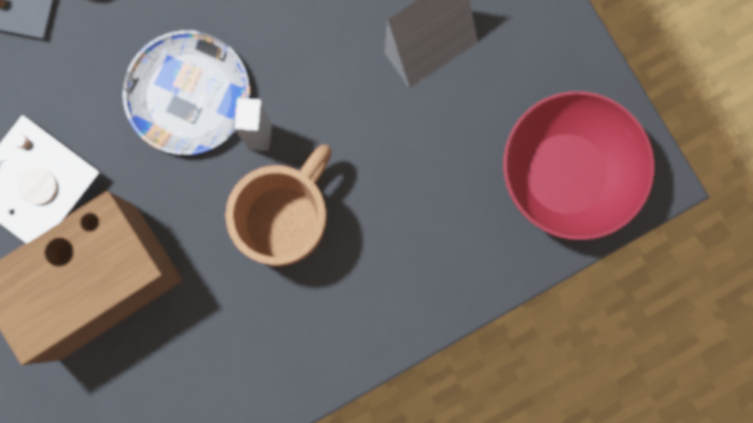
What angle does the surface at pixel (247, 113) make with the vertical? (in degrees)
90 degrees

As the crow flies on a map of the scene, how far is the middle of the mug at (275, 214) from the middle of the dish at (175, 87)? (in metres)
0.126 meters

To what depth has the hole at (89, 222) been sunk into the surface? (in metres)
0.020 meters

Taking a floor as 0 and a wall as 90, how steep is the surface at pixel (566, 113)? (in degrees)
57 degrees

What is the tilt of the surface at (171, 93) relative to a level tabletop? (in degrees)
0 degrees

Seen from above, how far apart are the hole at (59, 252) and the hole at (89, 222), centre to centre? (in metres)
0.029 meters

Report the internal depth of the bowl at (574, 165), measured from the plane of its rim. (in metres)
0.041 meters

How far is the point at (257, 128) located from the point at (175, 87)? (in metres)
0.117 meters

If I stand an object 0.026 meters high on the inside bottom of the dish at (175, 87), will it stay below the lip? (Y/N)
N

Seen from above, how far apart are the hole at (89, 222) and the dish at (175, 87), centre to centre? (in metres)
0.121 meters

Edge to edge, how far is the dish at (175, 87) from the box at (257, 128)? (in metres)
0.005 meters

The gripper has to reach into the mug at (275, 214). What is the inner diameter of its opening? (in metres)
0.061 meters

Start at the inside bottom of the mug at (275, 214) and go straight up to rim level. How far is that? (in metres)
0.053 meters

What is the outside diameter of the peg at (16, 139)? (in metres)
0.011 meters

